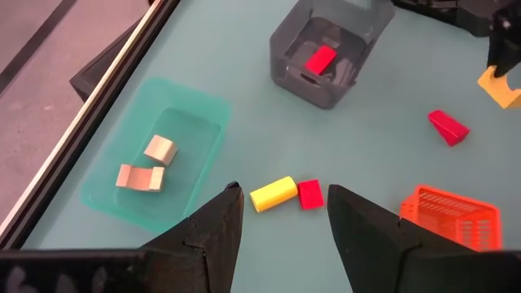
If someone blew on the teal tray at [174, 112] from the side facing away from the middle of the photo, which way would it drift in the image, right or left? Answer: Right
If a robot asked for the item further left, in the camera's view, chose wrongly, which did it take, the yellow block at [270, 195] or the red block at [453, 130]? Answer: The red block
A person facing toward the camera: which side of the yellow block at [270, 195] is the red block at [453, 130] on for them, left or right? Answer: Left
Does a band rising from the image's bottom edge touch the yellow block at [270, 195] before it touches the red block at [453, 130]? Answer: Yes
